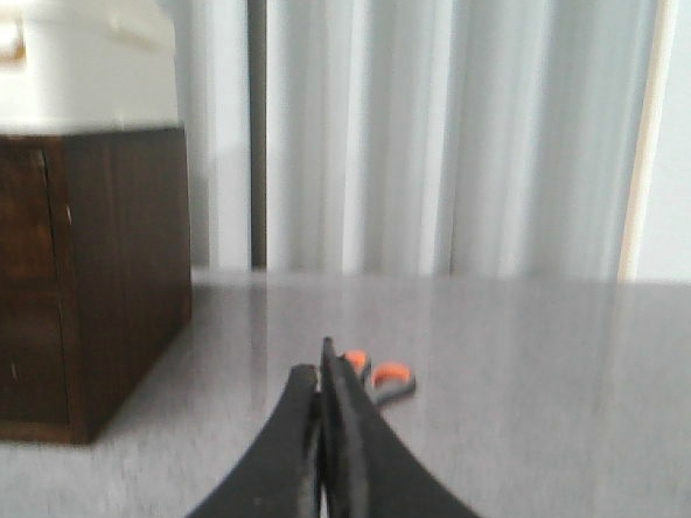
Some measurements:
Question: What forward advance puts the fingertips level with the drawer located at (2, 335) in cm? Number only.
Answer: 24.2

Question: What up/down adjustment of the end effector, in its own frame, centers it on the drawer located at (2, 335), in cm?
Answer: down by 11.8

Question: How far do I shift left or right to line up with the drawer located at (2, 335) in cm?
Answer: left by 21.2

